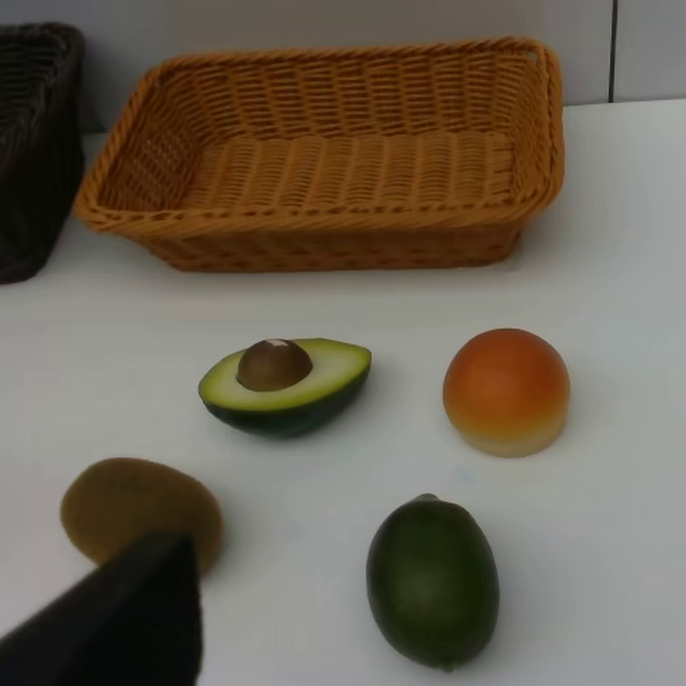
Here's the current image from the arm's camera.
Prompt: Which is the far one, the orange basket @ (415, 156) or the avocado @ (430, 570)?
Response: the orange basket

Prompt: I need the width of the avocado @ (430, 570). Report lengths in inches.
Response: around 2.2 inches

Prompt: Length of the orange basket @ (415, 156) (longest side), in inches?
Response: around 11.7 inches

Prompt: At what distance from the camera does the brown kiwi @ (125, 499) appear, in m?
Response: around 0.399 metres

